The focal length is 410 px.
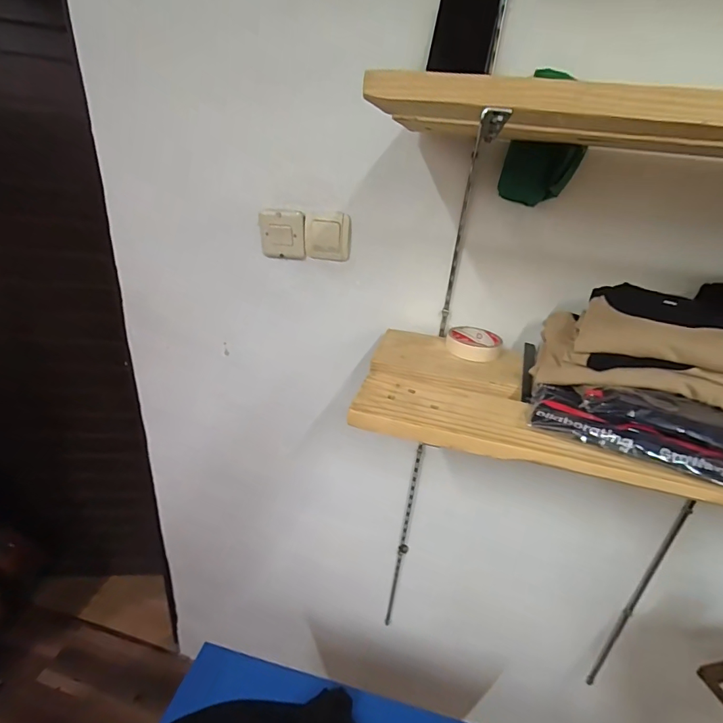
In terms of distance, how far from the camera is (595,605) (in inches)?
36.79

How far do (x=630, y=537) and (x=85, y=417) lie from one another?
5.833ft

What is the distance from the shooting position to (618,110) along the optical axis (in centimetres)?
42.0

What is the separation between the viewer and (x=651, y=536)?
82.0 cm

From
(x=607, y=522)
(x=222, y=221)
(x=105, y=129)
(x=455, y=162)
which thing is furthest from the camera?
(x=222, y=221)

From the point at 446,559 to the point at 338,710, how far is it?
1.605ft

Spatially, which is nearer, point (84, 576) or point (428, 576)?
point (428, 576)

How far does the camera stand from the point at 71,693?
1320 millimetres

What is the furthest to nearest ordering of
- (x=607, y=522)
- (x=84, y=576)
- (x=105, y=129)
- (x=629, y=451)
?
(x=84, y=576) > (x=607, y=522) > (x=105, y=129) > (x=629, y=451)

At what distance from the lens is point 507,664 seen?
3.544 ft

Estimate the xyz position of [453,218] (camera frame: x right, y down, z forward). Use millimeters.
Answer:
(146, -226, 652)

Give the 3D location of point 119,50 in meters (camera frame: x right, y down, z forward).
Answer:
(-0.454, -0.582, 0.773)

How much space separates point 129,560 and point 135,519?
0.201 meters

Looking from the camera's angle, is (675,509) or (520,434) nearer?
(520,434)

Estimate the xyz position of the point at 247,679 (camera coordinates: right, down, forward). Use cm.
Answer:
(-20.6, 57.4, 74.4)

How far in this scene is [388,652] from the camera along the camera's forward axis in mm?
1187

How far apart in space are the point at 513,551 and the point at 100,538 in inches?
60.71

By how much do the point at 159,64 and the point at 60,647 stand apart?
72.89 inches

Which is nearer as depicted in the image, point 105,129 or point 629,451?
point 629,451

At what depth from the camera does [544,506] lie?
3.076ft

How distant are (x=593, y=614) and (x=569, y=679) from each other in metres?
0.211

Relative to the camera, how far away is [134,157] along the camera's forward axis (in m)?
0.848

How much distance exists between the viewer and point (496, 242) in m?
0.662
